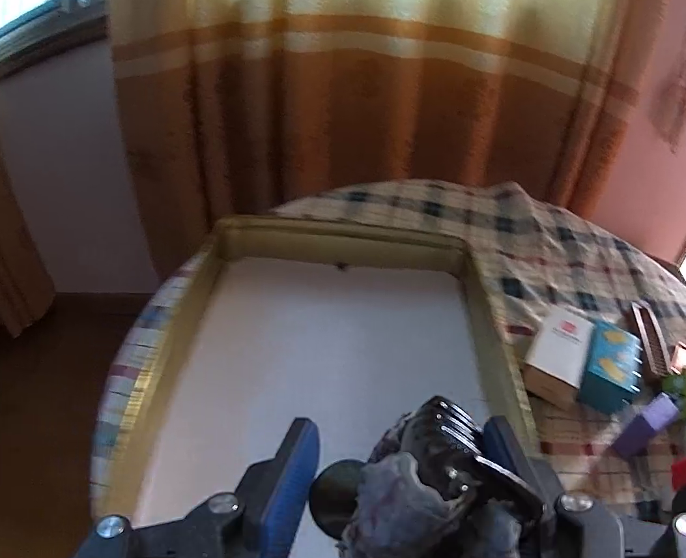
Operator: camera to the spot at pixel 578,77 distance pls
(in cm)
Robot: 53 cm
Operator: camera to the spot at pixel 225,292 distance pls
(in cm)
Robot: 29 cm
Operator: camera to the spot at pixel 542,427 distance pls
(in cm)
Robot: 22 cm
